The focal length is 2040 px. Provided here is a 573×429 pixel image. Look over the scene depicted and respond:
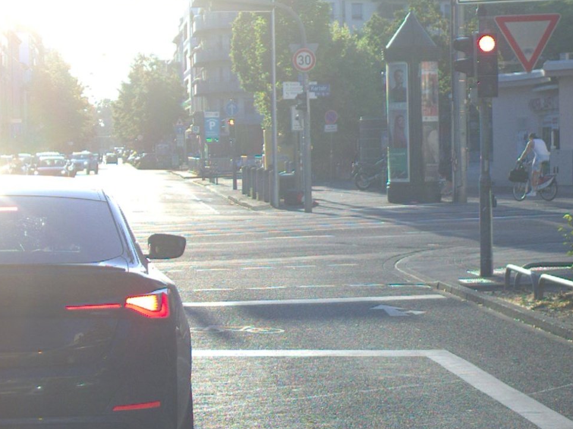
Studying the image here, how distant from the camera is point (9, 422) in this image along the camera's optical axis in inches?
327

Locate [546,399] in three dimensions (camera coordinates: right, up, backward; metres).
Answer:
(1.68, -1.19, -13.19)

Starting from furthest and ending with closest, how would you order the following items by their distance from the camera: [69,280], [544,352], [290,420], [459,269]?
[459,269]
[544,352]
[290,420]
[69,280]

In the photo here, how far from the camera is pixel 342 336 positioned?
17.8 metres

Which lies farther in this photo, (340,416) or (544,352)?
(544,352)

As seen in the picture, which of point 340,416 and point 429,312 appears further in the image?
point 429,312

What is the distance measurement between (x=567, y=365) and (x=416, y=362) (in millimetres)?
1139

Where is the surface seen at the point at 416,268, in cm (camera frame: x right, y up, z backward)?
(179, -74, -2818)

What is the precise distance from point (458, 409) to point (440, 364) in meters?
2.78

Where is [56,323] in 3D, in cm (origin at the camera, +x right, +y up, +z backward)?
(-98, -46, -867)

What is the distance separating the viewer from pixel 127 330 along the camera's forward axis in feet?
28.2

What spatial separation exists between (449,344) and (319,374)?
2.73m

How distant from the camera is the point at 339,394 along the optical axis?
13370 millimetres

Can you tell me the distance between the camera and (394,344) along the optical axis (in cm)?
1703

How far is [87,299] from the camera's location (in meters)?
8.44

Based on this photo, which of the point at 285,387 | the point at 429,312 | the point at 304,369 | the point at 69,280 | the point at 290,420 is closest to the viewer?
the point at 69,280

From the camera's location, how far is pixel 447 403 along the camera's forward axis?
505 inches

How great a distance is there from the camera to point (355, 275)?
1051 inches

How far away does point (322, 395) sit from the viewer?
43.7 ft

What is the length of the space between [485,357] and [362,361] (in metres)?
1.02

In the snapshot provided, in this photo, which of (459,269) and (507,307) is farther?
(459,269)

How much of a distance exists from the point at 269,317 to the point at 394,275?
7.39 m

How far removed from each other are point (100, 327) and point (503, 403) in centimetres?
504
